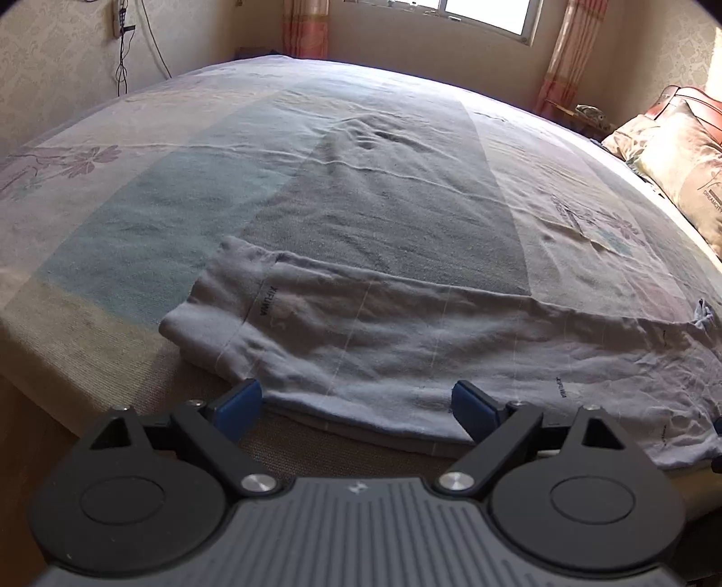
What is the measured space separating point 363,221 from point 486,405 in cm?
20.1

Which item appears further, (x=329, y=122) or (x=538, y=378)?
(x=329, y=122)

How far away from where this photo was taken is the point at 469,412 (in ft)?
0.419

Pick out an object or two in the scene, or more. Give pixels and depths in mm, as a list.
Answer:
- bed (361, 181): 332 mm
- grey garment (406, 343): 196 mm

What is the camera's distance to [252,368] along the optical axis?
16.0cm

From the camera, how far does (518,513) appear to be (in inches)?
1.76

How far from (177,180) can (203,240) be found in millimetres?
118

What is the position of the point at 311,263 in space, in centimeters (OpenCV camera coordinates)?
(-2.9, -2.6, 21.0)

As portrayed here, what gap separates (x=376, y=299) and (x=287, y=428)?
9.6cm

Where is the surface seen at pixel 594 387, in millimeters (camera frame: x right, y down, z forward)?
(166, 58, 188)

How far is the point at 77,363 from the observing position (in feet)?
0.497

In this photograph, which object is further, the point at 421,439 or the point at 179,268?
the point at 179,268

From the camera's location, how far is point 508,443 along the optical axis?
7.4cm

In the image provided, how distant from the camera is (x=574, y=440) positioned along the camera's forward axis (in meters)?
0.070

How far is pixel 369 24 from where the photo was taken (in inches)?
71.66

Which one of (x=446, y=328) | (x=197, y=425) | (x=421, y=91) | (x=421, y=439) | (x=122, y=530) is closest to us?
(x=122, y=530)

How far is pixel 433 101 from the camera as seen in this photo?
0.765 m

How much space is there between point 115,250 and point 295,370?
7.39 inches
